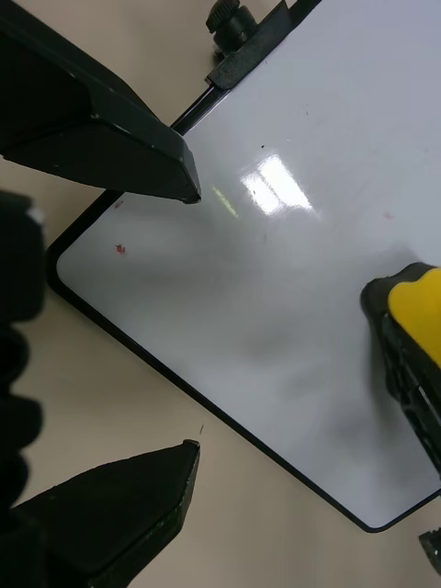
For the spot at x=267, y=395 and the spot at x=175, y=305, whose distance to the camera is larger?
spot at x=267, y=395
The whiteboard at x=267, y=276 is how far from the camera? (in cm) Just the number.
14.8
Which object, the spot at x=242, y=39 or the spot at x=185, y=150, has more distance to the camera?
spot at x=242, y=39
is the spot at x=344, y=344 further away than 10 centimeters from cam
yes
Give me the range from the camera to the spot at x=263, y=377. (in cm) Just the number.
16.7
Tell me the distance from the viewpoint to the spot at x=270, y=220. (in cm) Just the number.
14.0
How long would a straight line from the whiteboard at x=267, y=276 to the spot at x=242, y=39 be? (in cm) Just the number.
8.2
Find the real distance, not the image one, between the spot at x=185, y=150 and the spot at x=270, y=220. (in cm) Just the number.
6.5
